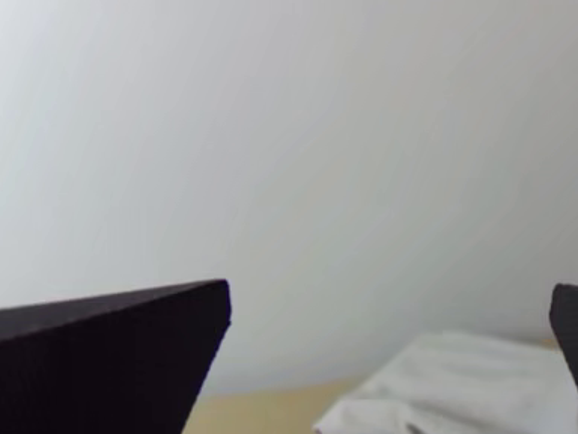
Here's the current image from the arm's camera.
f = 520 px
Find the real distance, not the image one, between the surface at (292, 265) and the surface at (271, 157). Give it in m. I'd say 0.130 metres.
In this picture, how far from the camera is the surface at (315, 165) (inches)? Estimated at 23.6 inches.
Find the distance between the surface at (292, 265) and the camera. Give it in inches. 24.3 inches from the camera.
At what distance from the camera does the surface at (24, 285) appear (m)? The camera is 0.704 metres from the surface at (24, 285).
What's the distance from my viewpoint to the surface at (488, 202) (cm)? Roughly 56.5 centimetres from the viewpoint.
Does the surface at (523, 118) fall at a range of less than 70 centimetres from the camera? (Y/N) Y
